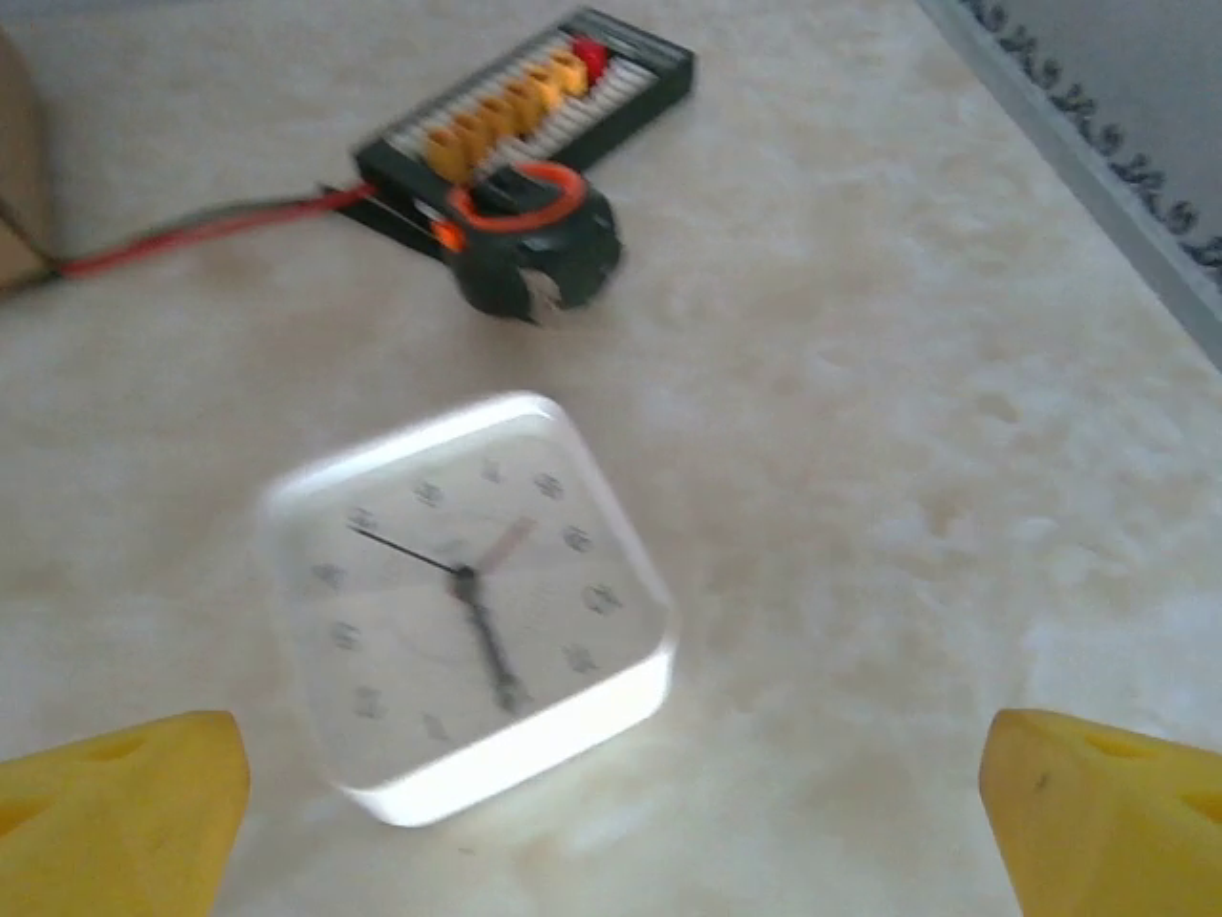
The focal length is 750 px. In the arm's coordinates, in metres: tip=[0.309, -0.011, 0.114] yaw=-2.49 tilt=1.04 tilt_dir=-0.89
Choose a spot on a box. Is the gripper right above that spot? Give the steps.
Box: at (23, 205)
Spot straight below the gripper: (636, 853)
Error right in the image ≈ -0.222 m
Error up in the image ≈ 0.215 m
Image right, in the arm's axes = (cos(yaw), sin(yaw)) = (cos(-2.49), sin(-2.49)) = (-0.795, -0.606)
Image up, in the arm's axes = (-sin(yaw), cos(yaw)) = (0.606, -0.795)
Move = error right · image right + error up · image up = -0.222 · (-0.795, -0.606) + 0.215 · (0.606, -0.795) = (0.307, -0.036) m
Target = tip + move = (0.309, -0.011) + (0.307, -0.036) = (0.616, -0.047) m
Length of the move = √(0.307² + (-0.036)²) = 0.309 m
Lined up (within 0.02 m)? 0.309 ≥ 0.02, so no
